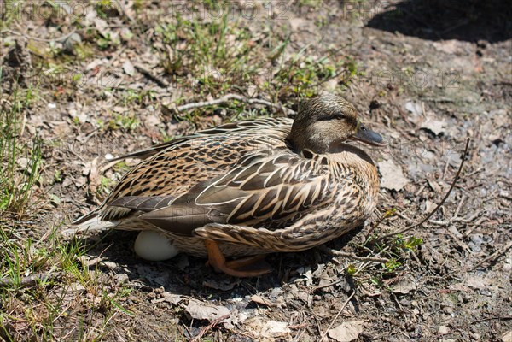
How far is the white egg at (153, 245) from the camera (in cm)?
455.9
